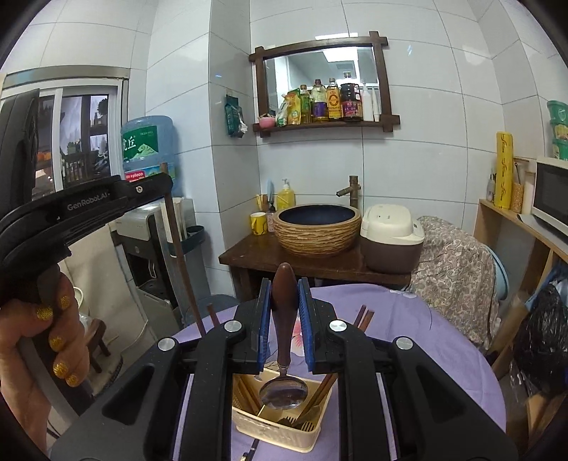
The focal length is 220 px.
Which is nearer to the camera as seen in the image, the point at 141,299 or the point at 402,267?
the point at 402,267

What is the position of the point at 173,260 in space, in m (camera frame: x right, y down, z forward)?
(-0.489, 0.138, 0.876)

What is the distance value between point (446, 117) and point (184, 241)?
1372 millimetres

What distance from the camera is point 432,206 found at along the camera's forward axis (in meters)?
0.951

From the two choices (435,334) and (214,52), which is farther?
(214,52)

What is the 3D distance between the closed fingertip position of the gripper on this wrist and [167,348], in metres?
0.080

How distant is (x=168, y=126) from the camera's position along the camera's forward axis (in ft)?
2.607

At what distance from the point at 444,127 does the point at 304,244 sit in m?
0.926

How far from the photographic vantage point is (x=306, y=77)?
0.972 meters

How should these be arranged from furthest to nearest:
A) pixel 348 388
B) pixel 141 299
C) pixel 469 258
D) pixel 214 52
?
1. pixel 141 299
2. pixel 214 52
3. pixel 469 258
4. pixel 348 388

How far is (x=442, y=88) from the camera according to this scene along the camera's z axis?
71.8 centimetres

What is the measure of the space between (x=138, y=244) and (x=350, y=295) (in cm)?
86.4

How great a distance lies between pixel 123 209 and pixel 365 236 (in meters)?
0.692

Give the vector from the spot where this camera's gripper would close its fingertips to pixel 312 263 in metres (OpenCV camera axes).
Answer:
(0.107, 0.094, 0.683)

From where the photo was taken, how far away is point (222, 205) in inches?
37.65

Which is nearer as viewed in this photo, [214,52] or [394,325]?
[394,325]

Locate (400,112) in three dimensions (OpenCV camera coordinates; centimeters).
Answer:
(58.0, -58.1, 86.0)

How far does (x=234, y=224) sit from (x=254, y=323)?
0.996 m

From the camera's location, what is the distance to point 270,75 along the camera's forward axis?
1.029m

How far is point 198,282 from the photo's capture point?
3.436ft

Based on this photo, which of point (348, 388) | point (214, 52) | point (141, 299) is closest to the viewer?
point (348, 388)

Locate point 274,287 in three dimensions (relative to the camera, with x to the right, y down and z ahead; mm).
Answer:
(-5, 31, 114)

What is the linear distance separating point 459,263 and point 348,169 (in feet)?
2.335

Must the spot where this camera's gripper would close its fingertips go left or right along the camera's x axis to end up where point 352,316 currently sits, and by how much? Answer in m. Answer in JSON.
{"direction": "right", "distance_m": 0.171}

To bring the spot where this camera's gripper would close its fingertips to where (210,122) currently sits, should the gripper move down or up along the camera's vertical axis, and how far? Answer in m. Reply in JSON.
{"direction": "up", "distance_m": 0.488}

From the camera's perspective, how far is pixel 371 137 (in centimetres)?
96.4

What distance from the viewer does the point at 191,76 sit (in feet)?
2.502
